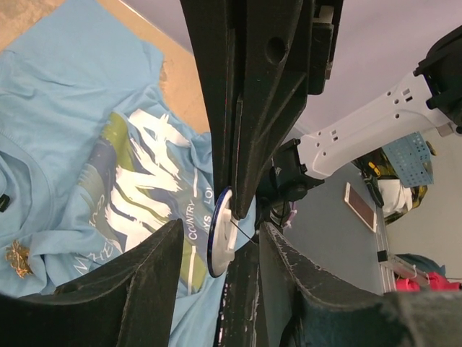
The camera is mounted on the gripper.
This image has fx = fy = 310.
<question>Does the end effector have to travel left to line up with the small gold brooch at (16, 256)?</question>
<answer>Yep</answer>
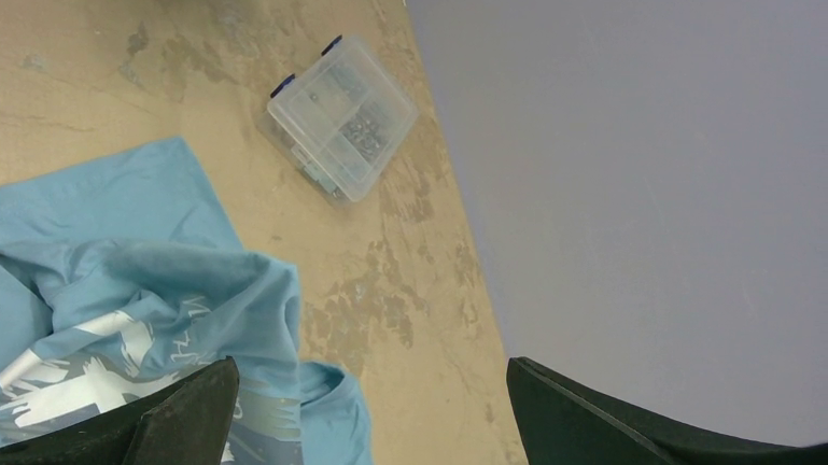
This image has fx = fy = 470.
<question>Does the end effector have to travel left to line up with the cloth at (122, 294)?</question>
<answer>Yep</answer>
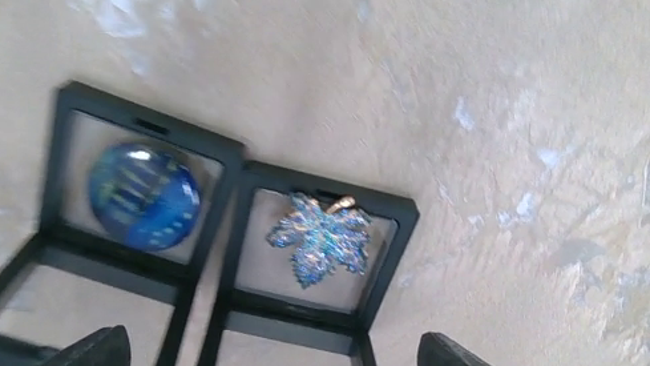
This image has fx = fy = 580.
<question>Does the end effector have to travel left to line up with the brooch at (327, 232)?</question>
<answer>Nope</answer>
